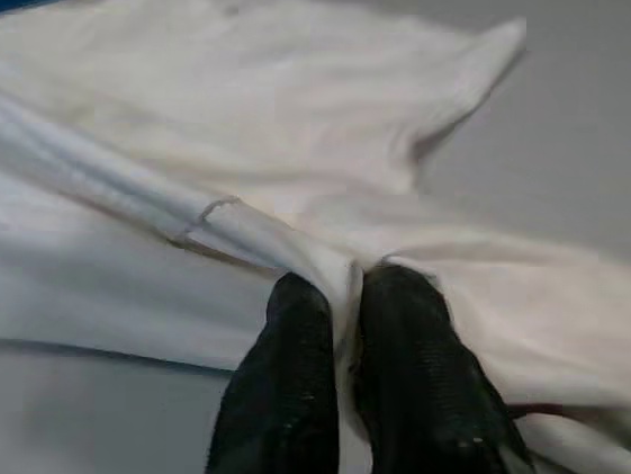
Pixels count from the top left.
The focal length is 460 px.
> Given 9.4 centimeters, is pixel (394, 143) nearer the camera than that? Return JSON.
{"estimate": false}
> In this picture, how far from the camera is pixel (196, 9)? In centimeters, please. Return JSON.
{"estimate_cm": 33.5}
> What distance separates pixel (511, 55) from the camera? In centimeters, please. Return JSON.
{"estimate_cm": 27.9}
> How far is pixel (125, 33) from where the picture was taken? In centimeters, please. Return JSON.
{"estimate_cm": 32.0}
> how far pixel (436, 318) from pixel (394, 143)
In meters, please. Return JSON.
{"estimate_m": 0.164}
